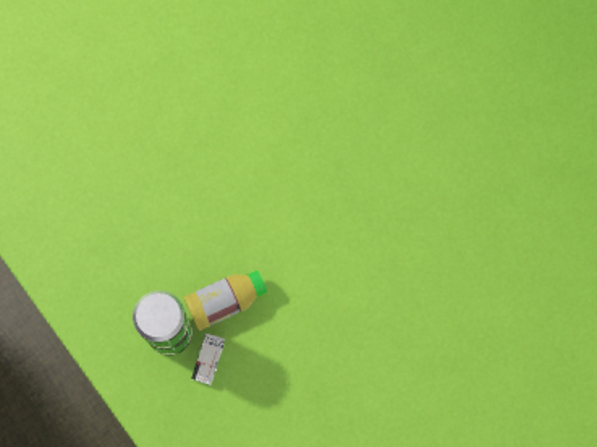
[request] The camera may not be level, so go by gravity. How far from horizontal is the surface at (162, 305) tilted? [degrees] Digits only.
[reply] 1
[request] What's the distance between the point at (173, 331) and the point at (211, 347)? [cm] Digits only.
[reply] 12
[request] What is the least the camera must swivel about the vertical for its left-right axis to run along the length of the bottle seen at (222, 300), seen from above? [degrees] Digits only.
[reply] 26
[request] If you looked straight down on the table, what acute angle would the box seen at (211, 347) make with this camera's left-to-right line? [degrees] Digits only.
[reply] 74
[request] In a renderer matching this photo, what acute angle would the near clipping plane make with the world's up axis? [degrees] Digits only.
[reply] 72
